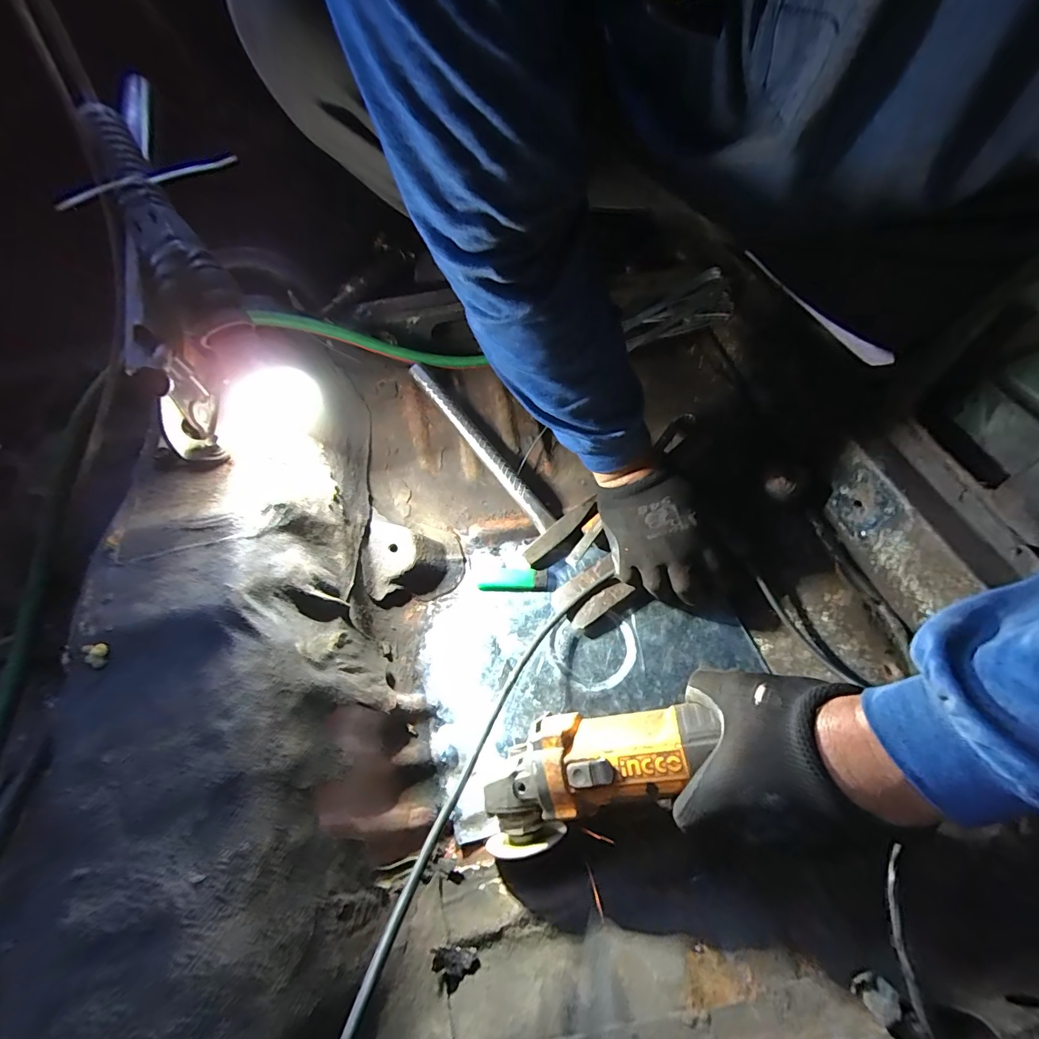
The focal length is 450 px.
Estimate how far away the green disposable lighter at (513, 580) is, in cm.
50.0
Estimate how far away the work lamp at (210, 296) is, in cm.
34.8
